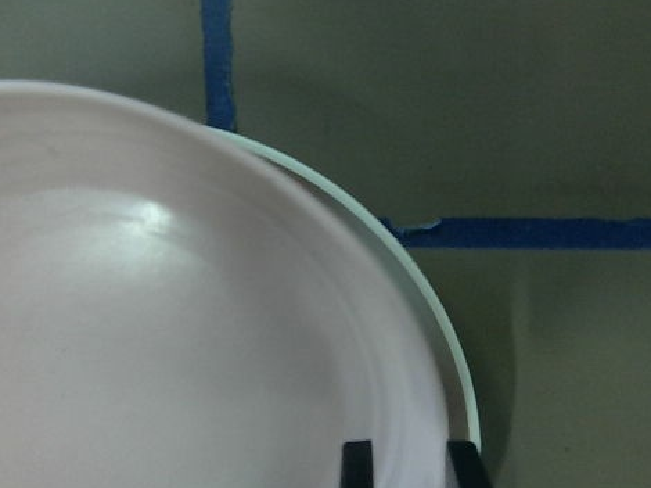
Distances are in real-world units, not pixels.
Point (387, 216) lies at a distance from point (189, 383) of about 3 inches.
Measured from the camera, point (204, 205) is 8 inches away.
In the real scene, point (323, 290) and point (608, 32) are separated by 4 inches, point to point.
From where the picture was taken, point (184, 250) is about 8 inches away.
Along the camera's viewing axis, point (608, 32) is 7 inches out.
